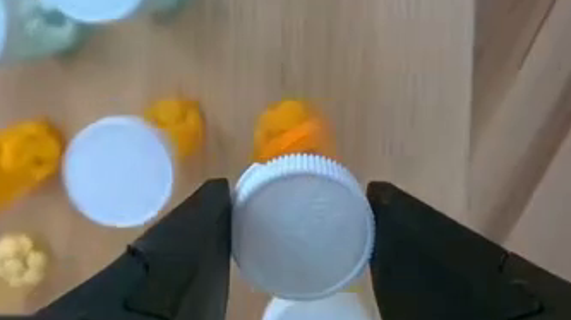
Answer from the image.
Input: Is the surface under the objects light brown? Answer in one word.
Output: Yes
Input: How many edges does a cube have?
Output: Twelve edges
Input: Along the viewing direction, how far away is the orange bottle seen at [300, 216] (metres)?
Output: 0.097
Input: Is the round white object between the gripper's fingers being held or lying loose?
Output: It is being held between the two fingers.
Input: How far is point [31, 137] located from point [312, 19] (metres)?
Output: 0.099
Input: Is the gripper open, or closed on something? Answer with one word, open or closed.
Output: Closed
